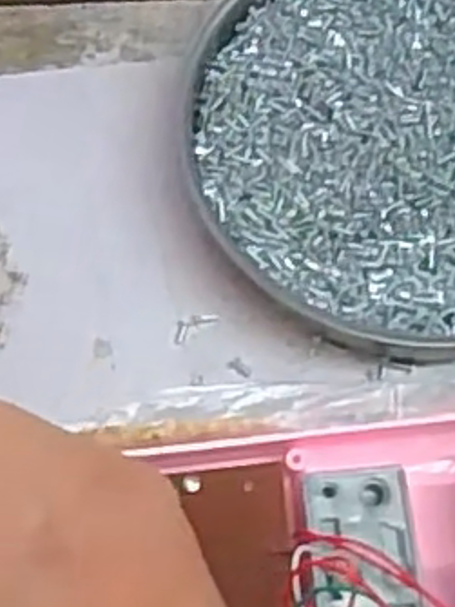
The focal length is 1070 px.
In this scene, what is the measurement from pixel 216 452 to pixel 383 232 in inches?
3.51

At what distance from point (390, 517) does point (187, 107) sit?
0.14 meters

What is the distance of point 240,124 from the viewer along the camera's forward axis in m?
0.31

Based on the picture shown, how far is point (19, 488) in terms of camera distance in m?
0.19

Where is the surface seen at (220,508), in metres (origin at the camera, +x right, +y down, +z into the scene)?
(-0.001, 0.045, 0.246)

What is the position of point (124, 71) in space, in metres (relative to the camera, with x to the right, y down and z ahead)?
(-0.032, -0.073, 0.336)

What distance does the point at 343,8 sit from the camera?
0.32 metres

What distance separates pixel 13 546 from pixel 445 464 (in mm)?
112

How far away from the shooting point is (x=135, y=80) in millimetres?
334

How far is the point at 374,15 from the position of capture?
319mm

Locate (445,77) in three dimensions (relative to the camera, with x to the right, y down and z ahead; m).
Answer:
(0.065, -0.068, 0.315)

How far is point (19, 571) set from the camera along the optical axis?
177 mm

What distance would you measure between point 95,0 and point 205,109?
0.06 meters

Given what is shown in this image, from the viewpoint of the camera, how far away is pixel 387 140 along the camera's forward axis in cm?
30.9

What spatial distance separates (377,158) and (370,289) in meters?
0.04

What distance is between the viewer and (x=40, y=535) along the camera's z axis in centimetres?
18.3

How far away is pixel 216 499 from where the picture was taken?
0.25 meters

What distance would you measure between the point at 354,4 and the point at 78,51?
0.290 feet
